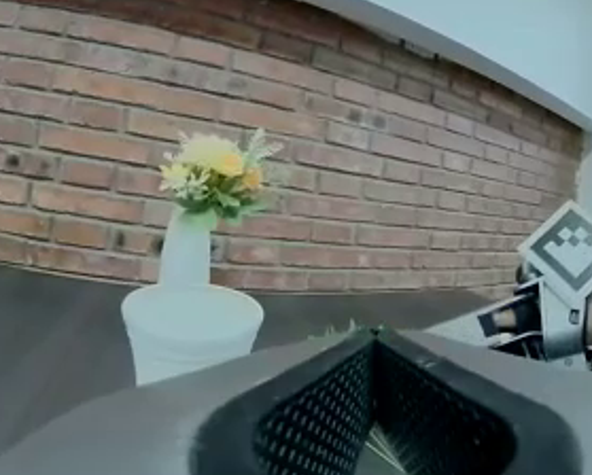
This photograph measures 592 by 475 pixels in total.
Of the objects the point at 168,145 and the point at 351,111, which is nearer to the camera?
the point at 168,145

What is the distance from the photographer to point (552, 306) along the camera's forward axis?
0.609 ft

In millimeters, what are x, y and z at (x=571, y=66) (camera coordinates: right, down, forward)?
(959, -588, 755)

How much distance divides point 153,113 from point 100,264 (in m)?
0.332

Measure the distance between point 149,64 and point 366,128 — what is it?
524 mm

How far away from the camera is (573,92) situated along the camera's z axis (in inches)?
30.64

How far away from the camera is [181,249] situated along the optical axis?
460 mm

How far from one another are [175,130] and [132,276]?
1.052ft

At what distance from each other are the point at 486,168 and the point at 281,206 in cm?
67.7

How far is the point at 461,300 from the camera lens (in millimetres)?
833

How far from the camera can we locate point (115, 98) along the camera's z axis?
0.615m

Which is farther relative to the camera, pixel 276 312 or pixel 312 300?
pixel 312 300

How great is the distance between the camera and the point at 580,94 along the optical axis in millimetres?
793

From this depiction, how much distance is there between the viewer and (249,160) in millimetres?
430

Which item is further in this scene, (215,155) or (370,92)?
(370,92)

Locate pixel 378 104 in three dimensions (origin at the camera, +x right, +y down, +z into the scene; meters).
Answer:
(0.206, -0.342, 0.759)

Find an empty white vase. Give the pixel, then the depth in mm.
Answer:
(192, 329), 132 mm

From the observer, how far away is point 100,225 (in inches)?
25.87
